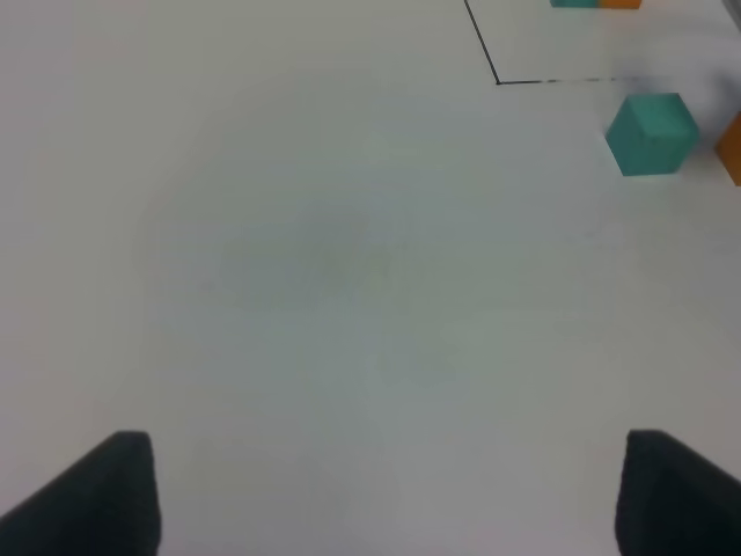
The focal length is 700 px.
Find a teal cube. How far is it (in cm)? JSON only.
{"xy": [652, 136], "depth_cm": 46.8}
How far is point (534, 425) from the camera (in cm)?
37.6
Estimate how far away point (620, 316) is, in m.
0.425
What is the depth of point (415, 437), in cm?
36.4
